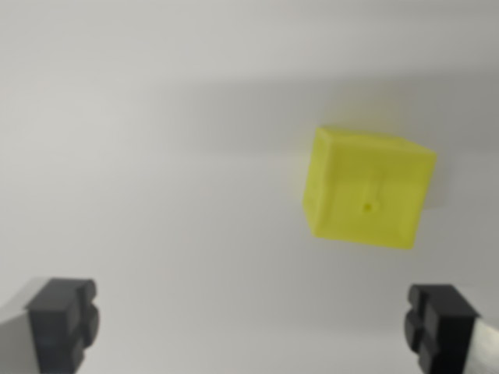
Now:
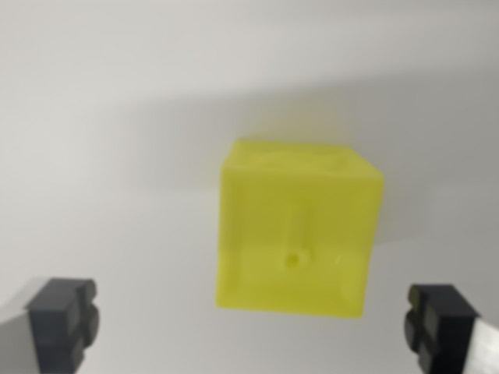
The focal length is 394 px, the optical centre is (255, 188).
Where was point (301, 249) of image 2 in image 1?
[375, 200]
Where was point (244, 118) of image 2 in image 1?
[327, 113]
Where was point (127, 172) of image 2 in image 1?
[237, 146]
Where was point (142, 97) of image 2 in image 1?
[256, 92]
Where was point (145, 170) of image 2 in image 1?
[250, 145]
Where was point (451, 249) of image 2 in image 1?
[464, 220]
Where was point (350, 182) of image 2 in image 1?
[412, 157]
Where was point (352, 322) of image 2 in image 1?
[386, 270]
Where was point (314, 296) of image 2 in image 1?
[379, 233]
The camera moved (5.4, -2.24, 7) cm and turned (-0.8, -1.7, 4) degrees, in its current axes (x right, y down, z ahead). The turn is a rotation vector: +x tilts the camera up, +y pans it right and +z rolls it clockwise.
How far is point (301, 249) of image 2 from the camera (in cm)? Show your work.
In image 1: (375, 200)
Lens distortion: small
Without the rotation = (375, 200) rotated by (0.8, 1.7, -4) degrees = (388, 186)
Shift in x = 388 − 301 = 87 px
Pixels from centre = 388 − 255 = 133 px
Depth = (focal length × move right − pixels from centre × move ahead) ÷ shift = (394 × 5.4 − 133 × 7) ÷ 87 = (2127.6 − 931) ÷ 87 = 1196.6 ÷ 87 = 13.8 cm
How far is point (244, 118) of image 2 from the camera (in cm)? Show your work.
In image 1: (327, 113)
Lens distortion: small
Without the rotation = (327, 113) rotated by (0.8, 1.7, -4) degrees = (334, 102)
Shift in x = 334 − 244 = 90 px
Pixels from centre = 334 − 255 = 79 px
Depth = (focal length × move right − pixels from centre × move ahead) ÷ shift = (394 × 5.4 − 79 × 7) ÷ 90 = (2127.6 − 553) ÷ 90 = 1574.6 ÷ 90 = 17.5 cm
